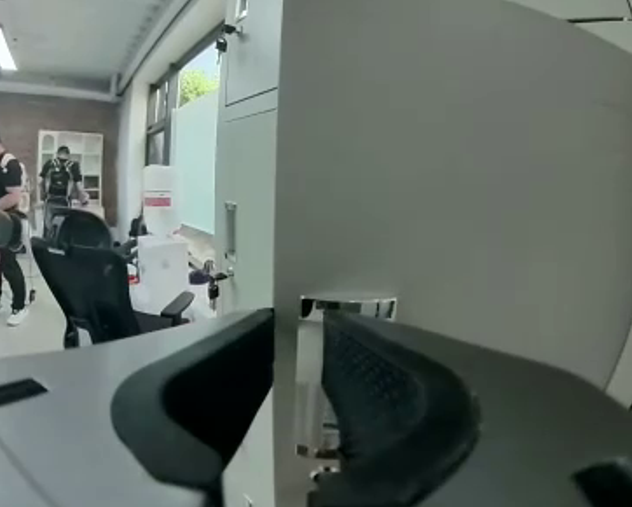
[request] Now find how far the spot at pixel <102, 247> is from the door at <463, 184>.
A. 68.1 centimeters
B. 188.2 centimeters
C. 40.9 centimeters
D. 113.2 centimeters
[reply] D.
[request] What's the camera depth reading for the spot at pixel <376, 371>?
A. 8.6 centimeters
B. 18.0 centimeters
[reply] A.
[request] Report the depth value at the door at <463, 184>.
A. 4.4 centimeters
B. 6.8 centimeters
C. 10.5 centimeters
D. 16.3 centimeters
[reply] C.
